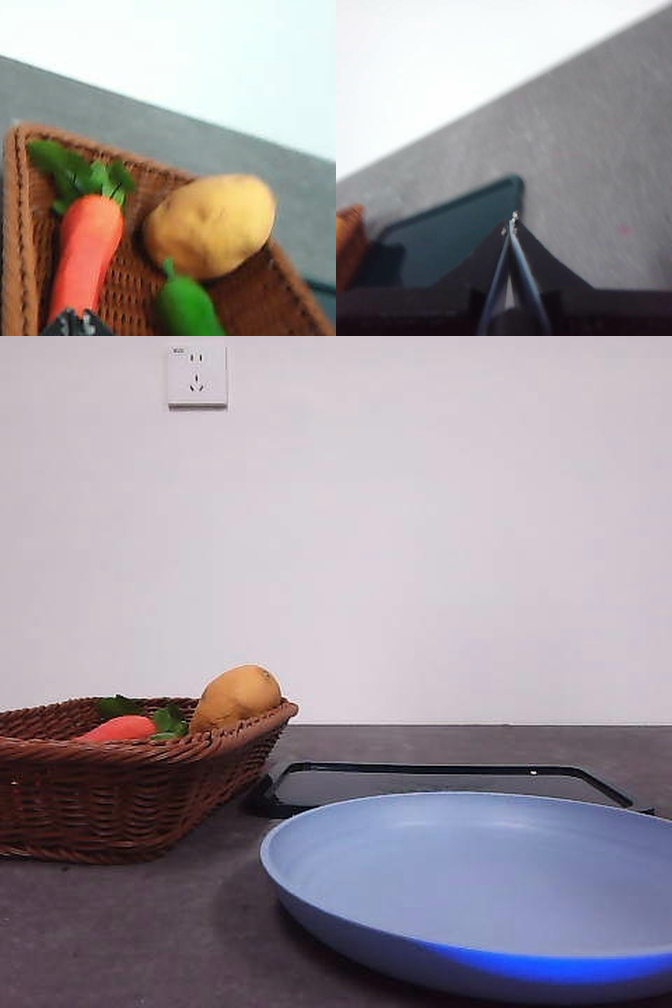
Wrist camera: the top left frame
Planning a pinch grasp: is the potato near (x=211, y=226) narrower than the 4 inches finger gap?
yes

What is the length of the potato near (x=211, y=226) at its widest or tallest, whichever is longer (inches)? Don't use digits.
four inches

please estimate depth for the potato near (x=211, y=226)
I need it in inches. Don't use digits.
fifteen inches

